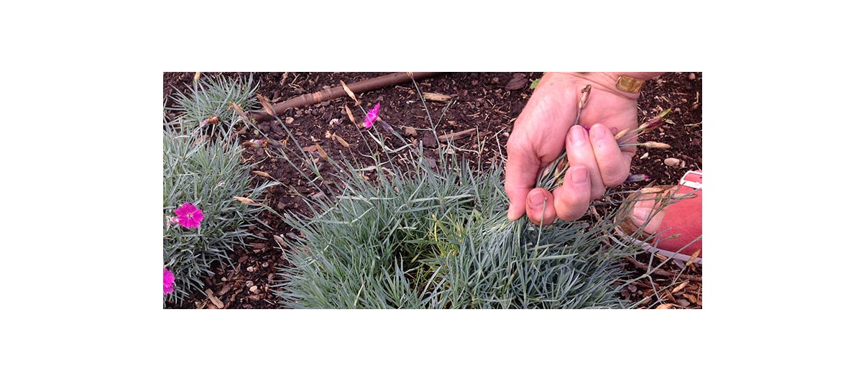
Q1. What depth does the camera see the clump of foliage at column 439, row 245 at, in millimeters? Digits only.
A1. 581

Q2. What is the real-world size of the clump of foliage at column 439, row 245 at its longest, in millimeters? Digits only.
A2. 300

